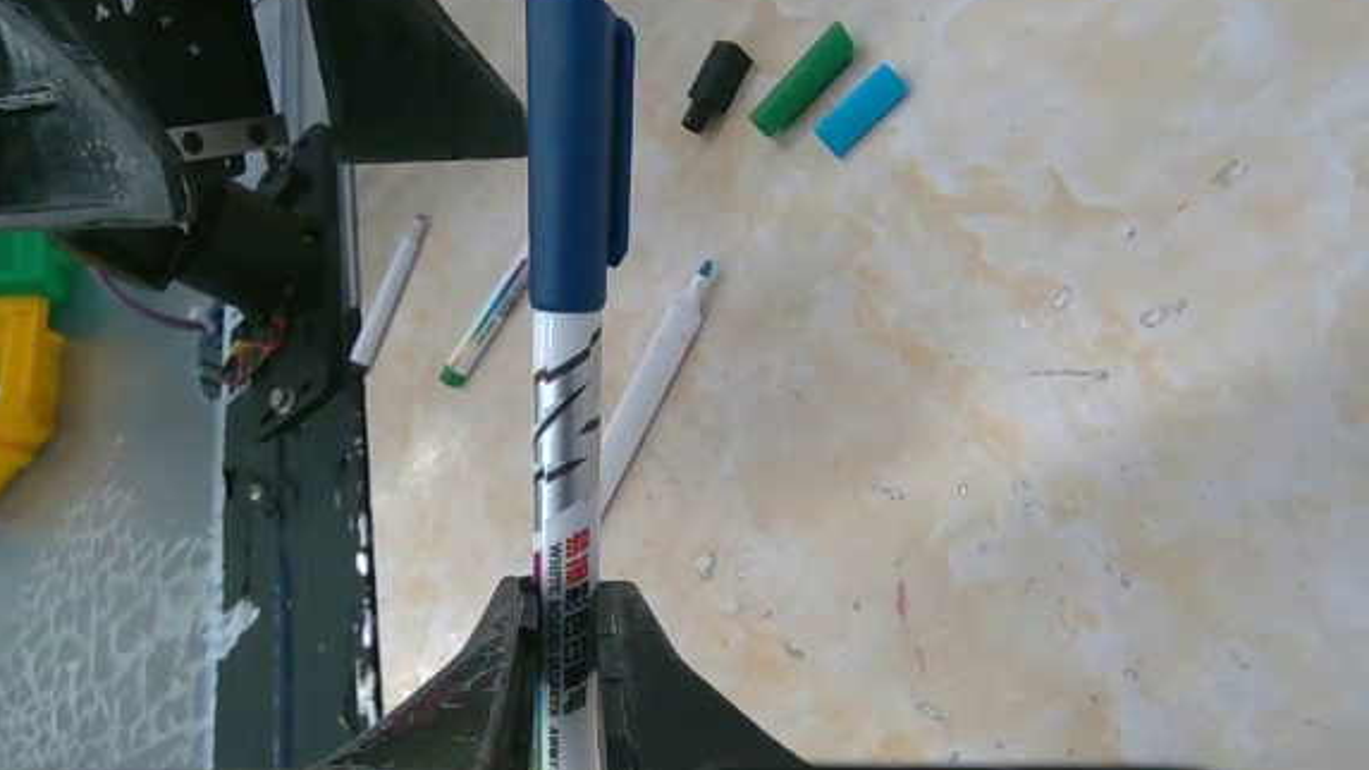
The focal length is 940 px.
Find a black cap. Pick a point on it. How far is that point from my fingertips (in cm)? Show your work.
Where the fingertips would meet: at (580, 597), depth ≈ 14.9 cm
Black cap: at (725, 68), depth ≈ 34.6 cm
Forward = object depth - fingertip depth = 34.6 - 14.9 = 19.7 cm
Right of the fingertips ≈ 4.9 cm
Down from the fingertips ≈ -16.9 cm
Straight-line distance = sqrt(forward^2 + right^2 + down^2) = sqrt(19.7^2 + 4.9^2 + (-16.9)^2) = 26.4 cm
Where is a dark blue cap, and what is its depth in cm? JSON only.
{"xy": [581, 49], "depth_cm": 11.8}
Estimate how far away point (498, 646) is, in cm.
11.1
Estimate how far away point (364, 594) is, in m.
0.415
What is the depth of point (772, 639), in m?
0.279
